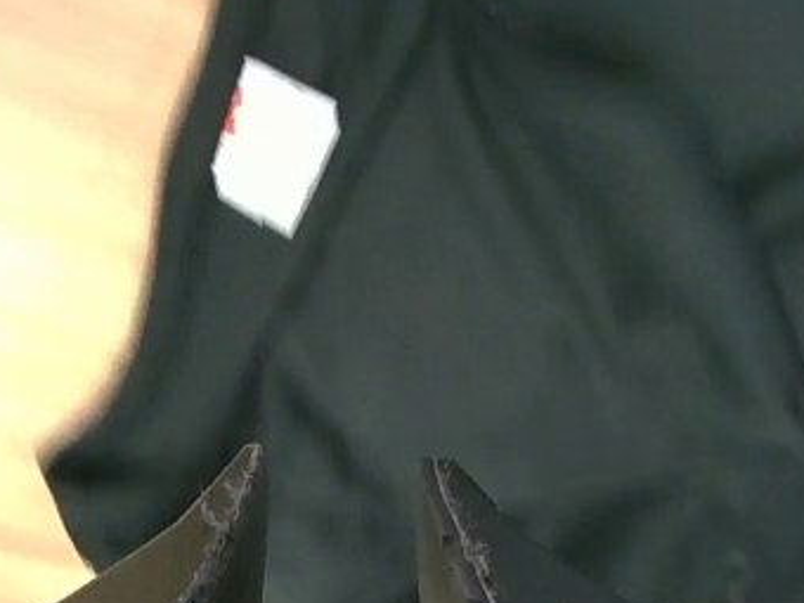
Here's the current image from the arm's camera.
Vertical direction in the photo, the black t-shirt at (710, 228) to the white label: up.
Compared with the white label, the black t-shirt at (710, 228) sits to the right in the photo.
